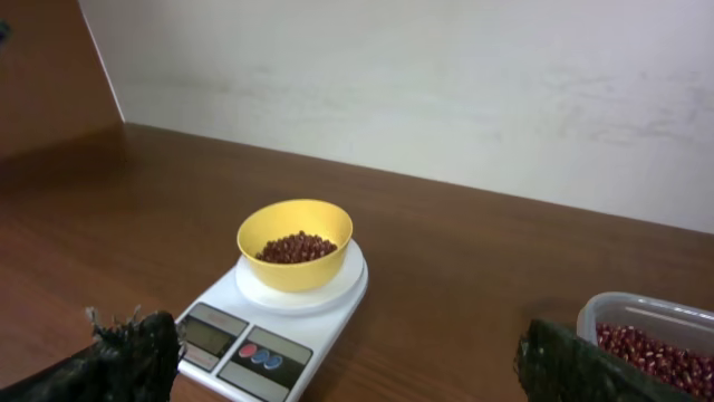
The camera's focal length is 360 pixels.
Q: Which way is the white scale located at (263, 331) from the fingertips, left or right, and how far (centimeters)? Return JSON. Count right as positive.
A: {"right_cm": -8.7}
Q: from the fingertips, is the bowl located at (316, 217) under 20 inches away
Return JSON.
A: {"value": true}
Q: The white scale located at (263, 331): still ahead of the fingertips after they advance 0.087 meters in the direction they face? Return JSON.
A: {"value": true}
